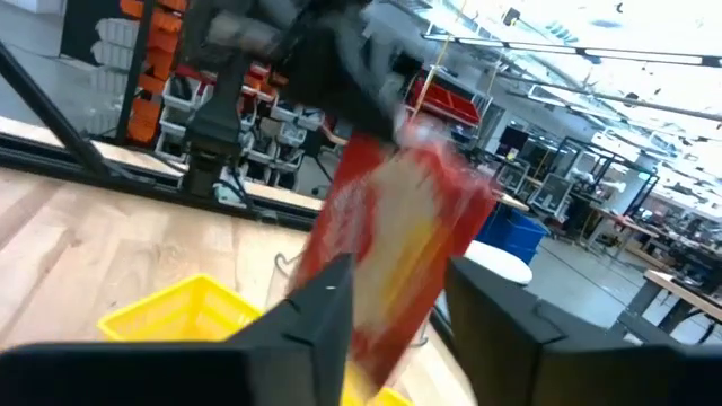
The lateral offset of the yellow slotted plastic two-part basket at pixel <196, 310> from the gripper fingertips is 18 centimetres to the left.
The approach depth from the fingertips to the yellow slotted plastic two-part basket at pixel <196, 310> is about 21 centimetres.
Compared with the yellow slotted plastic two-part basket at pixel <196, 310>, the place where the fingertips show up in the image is higher.
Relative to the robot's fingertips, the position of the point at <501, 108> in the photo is higher.
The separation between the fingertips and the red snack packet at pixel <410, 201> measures 8 centimetres.
